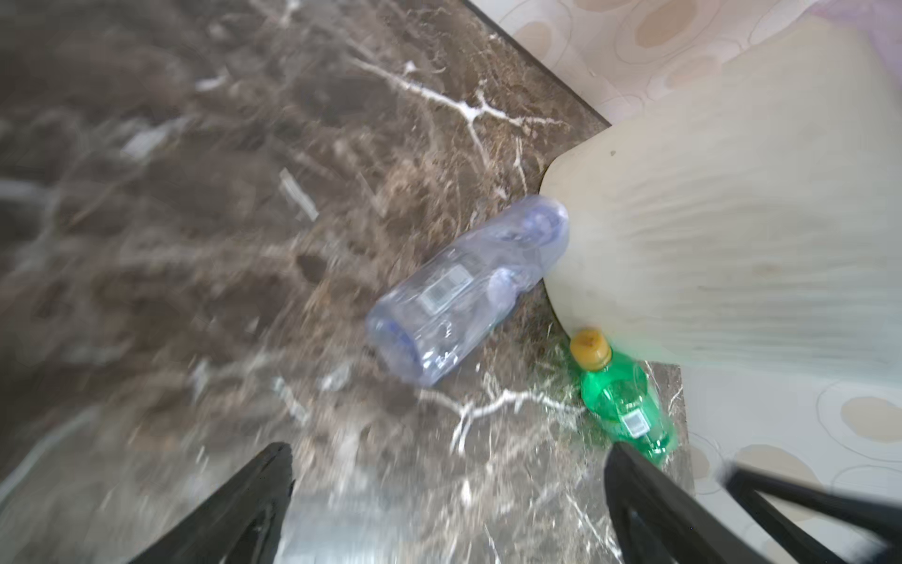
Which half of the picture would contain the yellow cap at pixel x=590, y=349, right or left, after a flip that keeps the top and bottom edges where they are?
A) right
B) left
B

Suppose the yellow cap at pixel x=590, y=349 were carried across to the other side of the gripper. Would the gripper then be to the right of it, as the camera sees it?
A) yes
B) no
A

